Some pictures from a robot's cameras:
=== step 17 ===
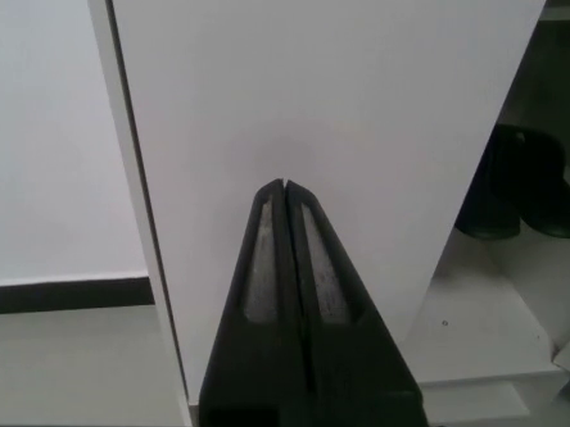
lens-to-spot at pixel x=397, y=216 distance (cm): 27.6
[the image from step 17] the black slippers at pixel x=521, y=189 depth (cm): 41.5
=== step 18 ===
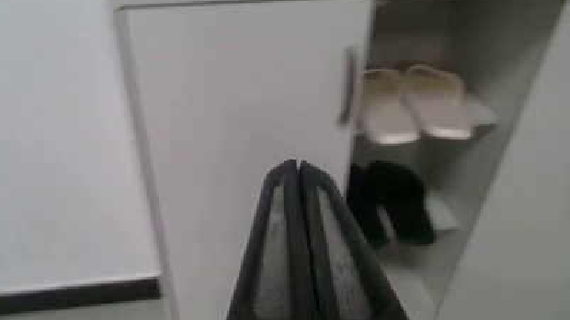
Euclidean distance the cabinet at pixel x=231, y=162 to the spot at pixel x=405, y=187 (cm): 35.2
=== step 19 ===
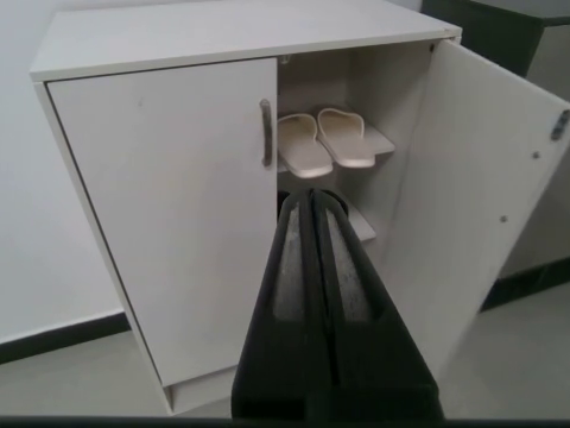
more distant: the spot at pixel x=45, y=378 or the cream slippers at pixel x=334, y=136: spot at pixel x=45, y=378
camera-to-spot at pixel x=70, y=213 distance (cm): 66.4
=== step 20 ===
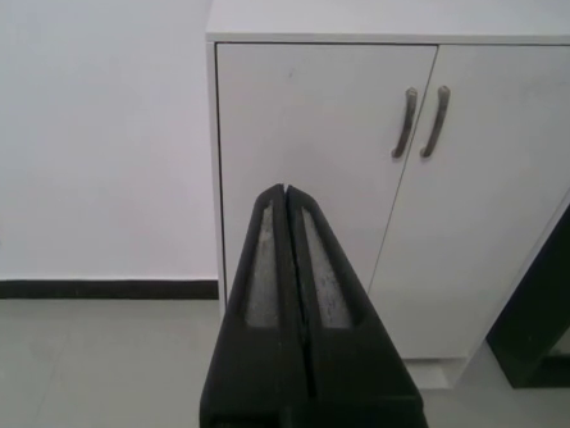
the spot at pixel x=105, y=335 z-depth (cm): 86.7
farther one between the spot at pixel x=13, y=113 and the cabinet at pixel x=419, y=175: spot at pixel x=13, y=113
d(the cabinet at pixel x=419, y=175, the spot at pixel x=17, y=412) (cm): 80.7
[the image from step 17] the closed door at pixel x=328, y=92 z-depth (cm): 21.6
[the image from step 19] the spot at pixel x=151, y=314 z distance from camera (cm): 52.9
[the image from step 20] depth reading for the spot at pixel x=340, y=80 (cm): 41.9
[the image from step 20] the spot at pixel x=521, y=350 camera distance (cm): 82.0
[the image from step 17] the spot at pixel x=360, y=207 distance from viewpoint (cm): 26.4
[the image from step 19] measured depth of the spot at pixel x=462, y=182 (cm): 47.3
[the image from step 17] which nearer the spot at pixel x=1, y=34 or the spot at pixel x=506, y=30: spot at pixel x=506, y=30
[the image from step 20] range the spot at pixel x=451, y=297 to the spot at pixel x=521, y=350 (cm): 27.6
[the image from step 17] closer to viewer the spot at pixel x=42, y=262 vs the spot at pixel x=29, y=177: spot at pixel x=29, y=177
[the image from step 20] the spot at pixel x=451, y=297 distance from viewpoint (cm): 66.1
